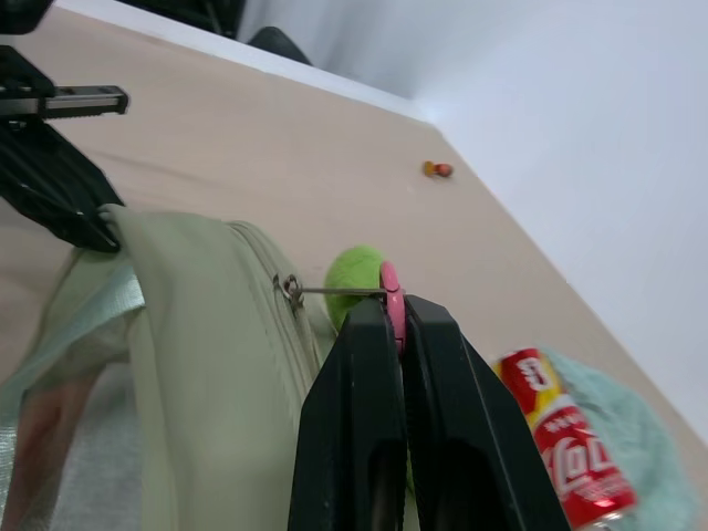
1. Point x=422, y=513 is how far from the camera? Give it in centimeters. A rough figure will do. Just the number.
7
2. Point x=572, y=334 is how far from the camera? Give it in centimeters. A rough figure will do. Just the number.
56
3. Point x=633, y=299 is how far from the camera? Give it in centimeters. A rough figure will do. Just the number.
58
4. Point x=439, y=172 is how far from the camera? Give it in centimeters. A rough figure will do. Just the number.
73
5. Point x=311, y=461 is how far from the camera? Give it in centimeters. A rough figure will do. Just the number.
6
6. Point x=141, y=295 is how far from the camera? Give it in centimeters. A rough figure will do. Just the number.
16
